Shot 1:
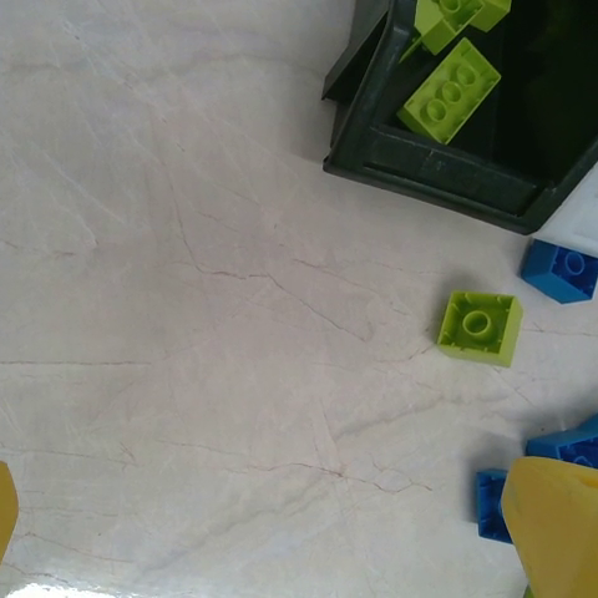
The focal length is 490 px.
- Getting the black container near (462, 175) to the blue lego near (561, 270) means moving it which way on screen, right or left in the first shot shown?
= right
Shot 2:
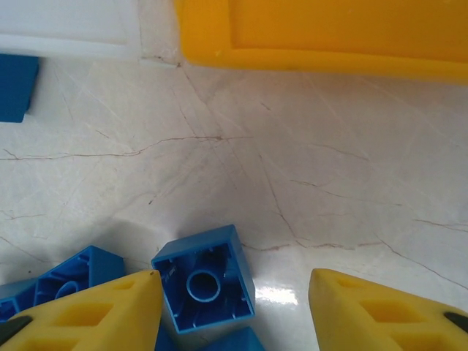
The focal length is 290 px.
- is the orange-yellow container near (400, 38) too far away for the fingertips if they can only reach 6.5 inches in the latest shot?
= no
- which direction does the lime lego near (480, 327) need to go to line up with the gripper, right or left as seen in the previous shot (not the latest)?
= left
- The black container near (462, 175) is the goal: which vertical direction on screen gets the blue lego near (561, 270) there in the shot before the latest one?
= up
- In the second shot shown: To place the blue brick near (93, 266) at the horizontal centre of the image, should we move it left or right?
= right
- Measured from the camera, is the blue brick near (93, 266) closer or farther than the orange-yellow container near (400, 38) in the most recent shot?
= farther
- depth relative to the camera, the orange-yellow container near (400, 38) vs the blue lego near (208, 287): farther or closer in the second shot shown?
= closer
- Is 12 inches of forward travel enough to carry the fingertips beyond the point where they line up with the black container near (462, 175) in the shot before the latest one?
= yes
